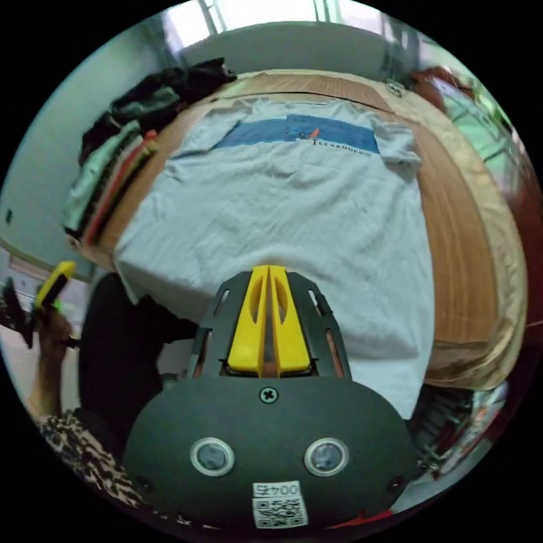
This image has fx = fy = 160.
The estimated depth of pixel (337, 294) from the camera is 17 cm.
In this image, the depth of pixel (246, 251) is roughly 20 cm.
Seen from the camera, of pixel (411, 237) and pixel (276, 140) the further one is pixel (276, 140).
Of pixel (369, 208) and pixel (307, 158), the more distant from the viewpoint is pixel (307, 158).
Measured in 3D, the distance from pixel (337, 294) to pixel (411, 237) is 15 cm.
